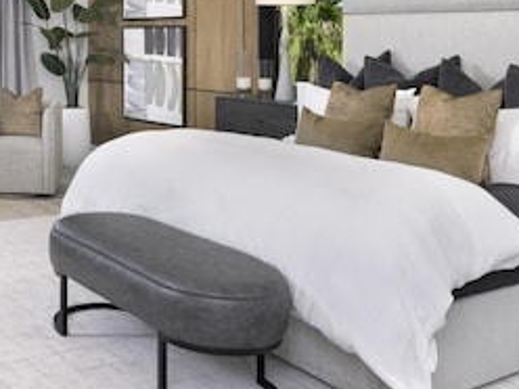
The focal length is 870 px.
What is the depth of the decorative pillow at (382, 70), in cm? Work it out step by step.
Opposite edges: (356, 81), (407, 81)
True size ≈ 27.5 cm
Size in pixels = 407 - 356 = 51 px
Depth = focal length * true size / size in pixels = 870 * 27.5 / 51 = 469.1 cm
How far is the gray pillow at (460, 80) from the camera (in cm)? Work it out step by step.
Opposite edges: (437, 88), (482, 88)
True size ≈ 22.1 cm
Size in pixels = 482 - 437 = 45 px
Depth = focal length * true size / size in pixels = 870 * 22.1 / 45 = 427.3 cm
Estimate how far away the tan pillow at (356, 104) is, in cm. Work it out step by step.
Opposite edges: (327, 100), (394, 103)
True size ≈ 33.9 cm
Size in pixels = sqrt((394 - 327)^2 + (103 - 100)^2) = 67 px
Depth = focal length * true size / size in pixels = 870 * 33.9 / 67 = 440.2 cm
